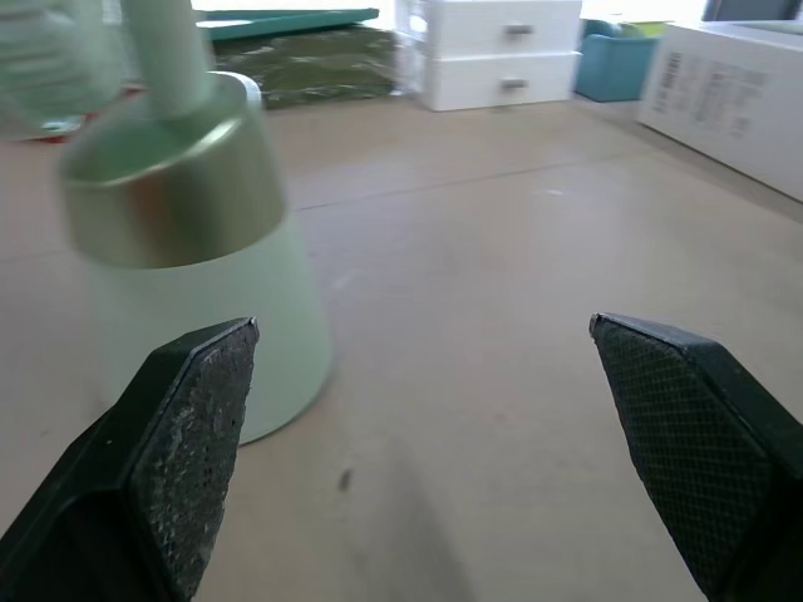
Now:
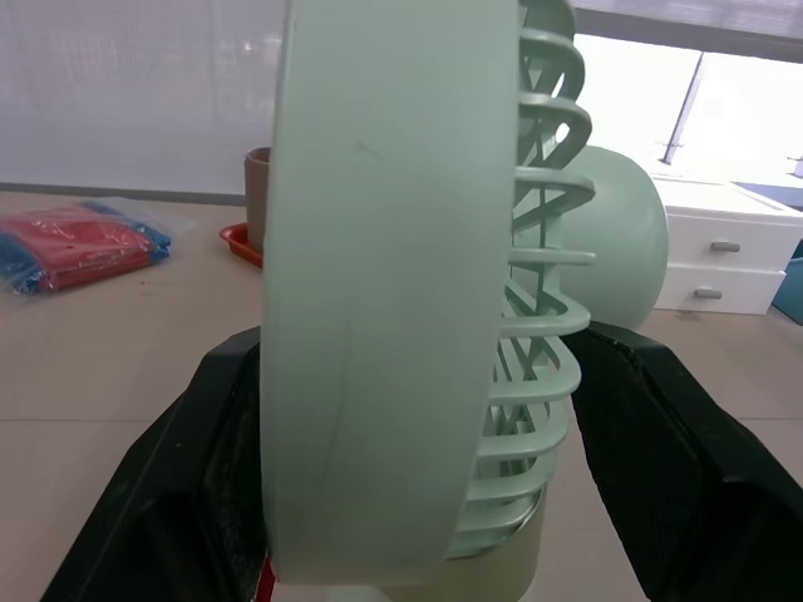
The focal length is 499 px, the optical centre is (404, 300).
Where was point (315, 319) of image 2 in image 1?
out of view
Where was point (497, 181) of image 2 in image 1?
moved
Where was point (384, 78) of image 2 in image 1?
out of view
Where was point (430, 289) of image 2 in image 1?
out of view
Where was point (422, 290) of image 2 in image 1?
out of view
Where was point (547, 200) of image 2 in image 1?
out of view
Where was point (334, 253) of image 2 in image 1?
out of view
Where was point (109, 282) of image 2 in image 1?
out of view
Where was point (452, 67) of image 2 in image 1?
out of view
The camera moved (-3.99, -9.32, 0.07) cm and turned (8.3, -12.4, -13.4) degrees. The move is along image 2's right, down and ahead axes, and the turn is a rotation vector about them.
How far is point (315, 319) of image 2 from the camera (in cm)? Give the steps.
Same point in image 1: out of view, so can't triangulate
Depth ≈ 5.3 cm
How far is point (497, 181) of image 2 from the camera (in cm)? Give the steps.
Same point in image 1: it moved, so can't triangulate
Depth ≈ 5.4 cm
